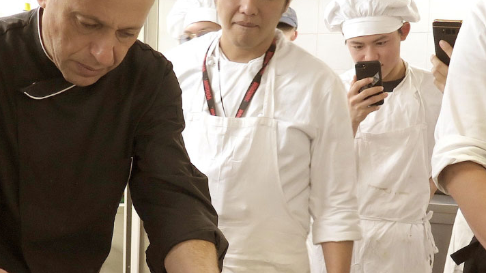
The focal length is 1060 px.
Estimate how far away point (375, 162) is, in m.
2.99
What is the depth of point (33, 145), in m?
1.78
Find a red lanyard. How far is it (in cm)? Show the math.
Pixel: (250, 87)
Opposite edges: (205, 102), (275, 50)
Span in the image = √((275 - 205)² + (102 - 50)²) = 87 px
Real span ≈ 19.2 cm
Depth = focal length · real span / span in the image = 1060 · 19.2 / 87 = 233.9 cm
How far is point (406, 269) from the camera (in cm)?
283.8
